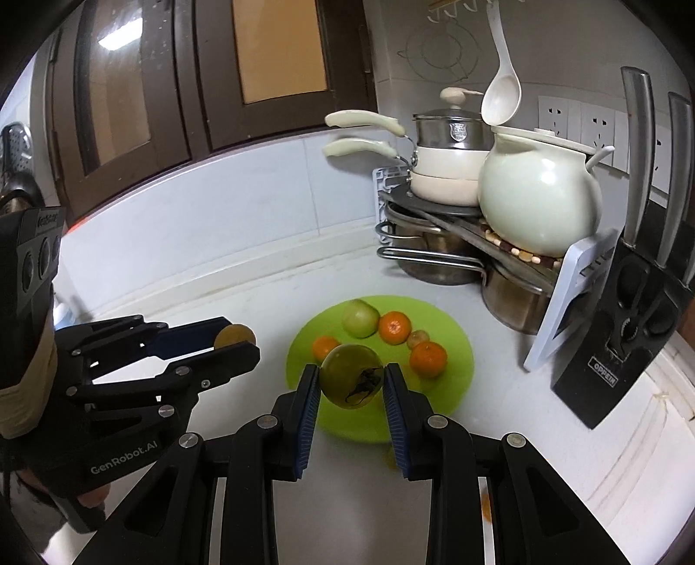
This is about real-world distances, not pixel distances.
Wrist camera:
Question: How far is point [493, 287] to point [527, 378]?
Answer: 13.8cm.

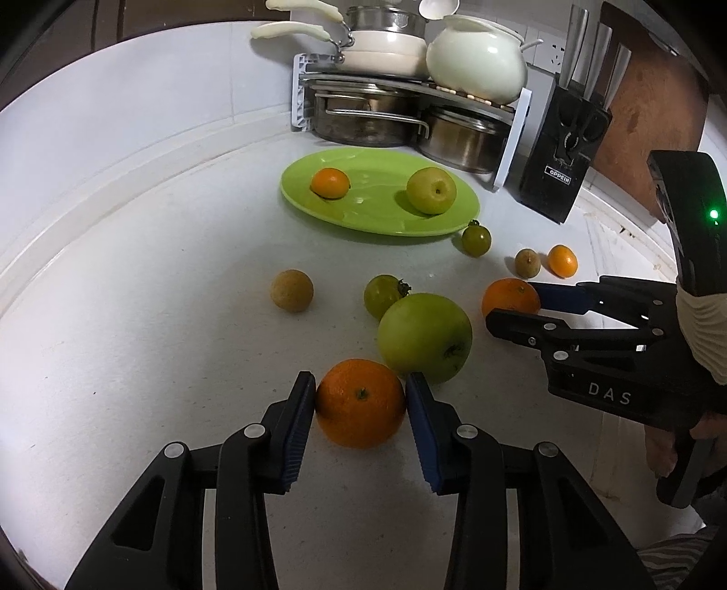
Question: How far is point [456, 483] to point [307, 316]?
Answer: 14.0cm.

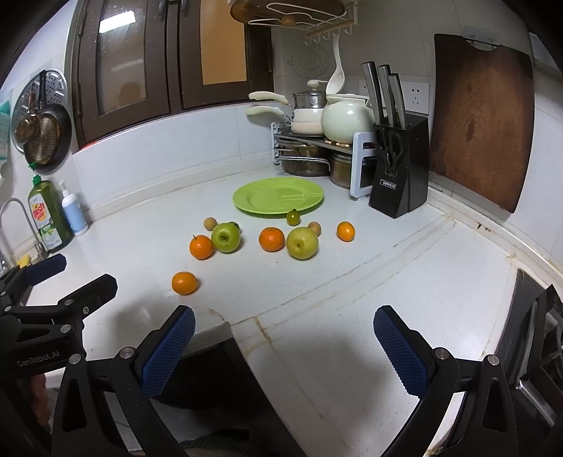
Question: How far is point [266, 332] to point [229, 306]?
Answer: 6.5cm.

